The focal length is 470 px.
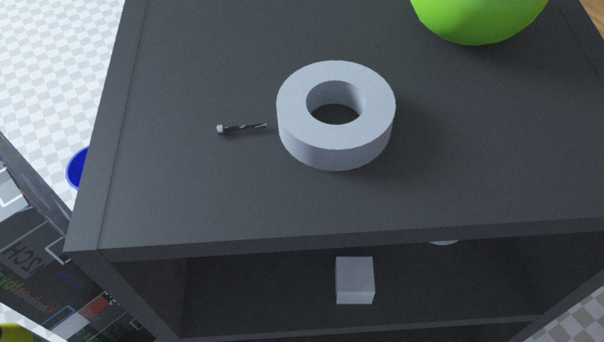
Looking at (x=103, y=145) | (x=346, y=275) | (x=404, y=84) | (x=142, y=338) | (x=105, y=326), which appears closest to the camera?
(x=103, y=145)

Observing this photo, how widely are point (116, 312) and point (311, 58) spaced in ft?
1.024

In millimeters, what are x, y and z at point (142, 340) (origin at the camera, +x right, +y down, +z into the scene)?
(-177, 188, 518)

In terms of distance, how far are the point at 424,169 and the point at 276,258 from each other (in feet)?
0.623

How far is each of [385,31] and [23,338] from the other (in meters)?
0.435

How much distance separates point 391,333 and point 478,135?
1.087 ft

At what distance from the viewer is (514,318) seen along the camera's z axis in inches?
14.56

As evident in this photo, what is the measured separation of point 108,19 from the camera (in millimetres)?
869

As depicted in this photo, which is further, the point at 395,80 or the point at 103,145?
the point at 395,80

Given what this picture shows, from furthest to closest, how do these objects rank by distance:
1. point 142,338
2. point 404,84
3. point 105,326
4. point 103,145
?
point 142,338, point 105,326, point 404,84, point 103,145

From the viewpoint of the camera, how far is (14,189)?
0.300 metres

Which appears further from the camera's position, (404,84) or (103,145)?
(404,84)

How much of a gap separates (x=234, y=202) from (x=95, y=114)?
1.931 feet

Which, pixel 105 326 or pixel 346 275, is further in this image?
pixel 105 326

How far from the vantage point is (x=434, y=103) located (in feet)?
0.893

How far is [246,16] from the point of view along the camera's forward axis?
32.1 cm

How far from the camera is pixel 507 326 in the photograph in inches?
16.92

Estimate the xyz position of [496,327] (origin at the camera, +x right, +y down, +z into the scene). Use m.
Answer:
(0.189, 0.153, 0.456)

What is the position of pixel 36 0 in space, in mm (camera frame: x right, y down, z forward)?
(-515, -331, 907)

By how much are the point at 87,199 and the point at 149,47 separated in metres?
0.116

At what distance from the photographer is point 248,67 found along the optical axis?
0.962 feet

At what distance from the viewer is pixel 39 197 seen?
1.203ft

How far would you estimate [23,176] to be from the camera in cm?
36.1
